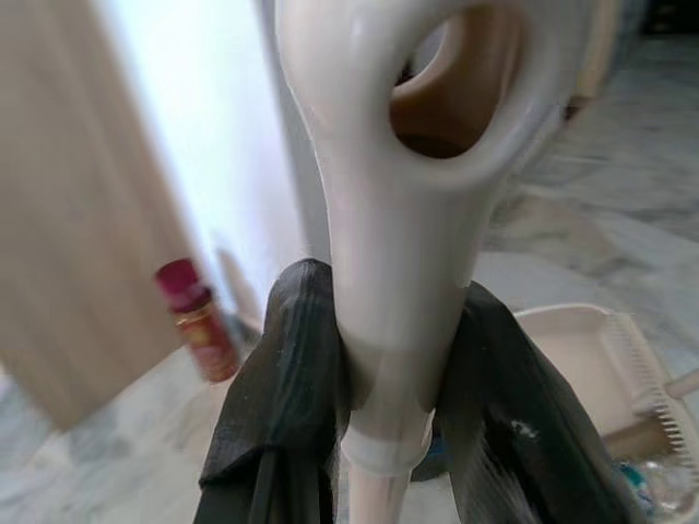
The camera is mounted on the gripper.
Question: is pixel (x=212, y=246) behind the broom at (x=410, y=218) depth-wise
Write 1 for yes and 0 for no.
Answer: 1

